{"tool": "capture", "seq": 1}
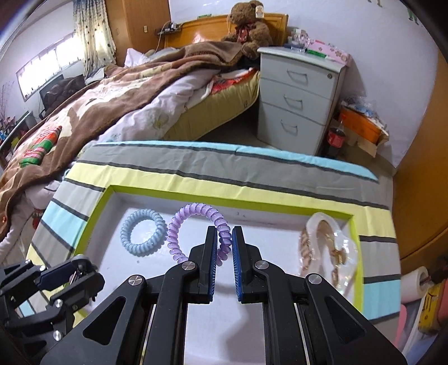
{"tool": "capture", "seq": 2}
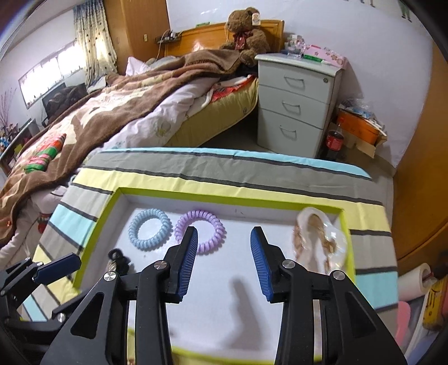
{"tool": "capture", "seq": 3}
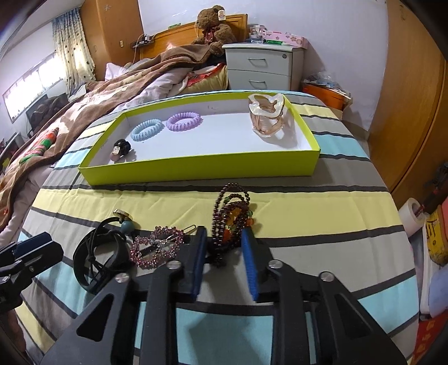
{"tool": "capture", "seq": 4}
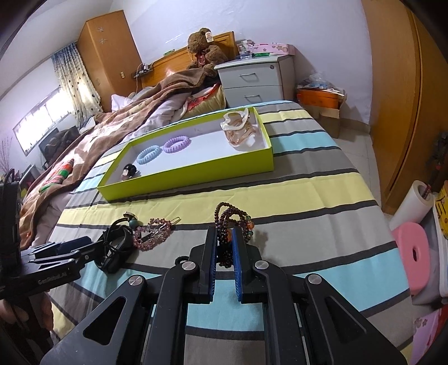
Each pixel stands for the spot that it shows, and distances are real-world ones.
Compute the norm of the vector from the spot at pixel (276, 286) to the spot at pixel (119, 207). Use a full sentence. Measured point to point, the spot at pixel (276, 286) and the spot at pixel (119, 207) are 9.9 inches apart.
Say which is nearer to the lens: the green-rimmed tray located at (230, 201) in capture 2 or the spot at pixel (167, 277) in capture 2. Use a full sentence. Comparing the green-rimmed tray located at (230, 201) in capture 2 with the spot at pixel (167, 277) in capture 2, the nearer to the camera is the spot at pixel (167, 277) in capture 2.
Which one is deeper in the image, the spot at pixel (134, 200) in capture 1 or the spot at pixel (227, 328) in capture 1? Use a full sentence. Given the spot at pixel (227, 328) in capture 1 and the spot at pixel (134, 200) in capture 1, the farther one from the lens is the spot at pixel (134, 200) in capture 1.
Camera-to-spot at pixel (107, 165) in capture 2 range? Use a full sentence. The spot at pixel (107, 165) in capture 2 lies at roughly 11.5 inches from the camera.
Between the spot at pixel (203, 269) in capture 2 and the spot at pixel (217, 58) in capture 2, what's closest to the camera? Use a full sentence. Looking at the spot at pixel (203, 269) in capture 2 and the spot at pixel (217, 58) in capture 2, what sits nearer the lens is the spot at pixel (203, 269) in capture 2.
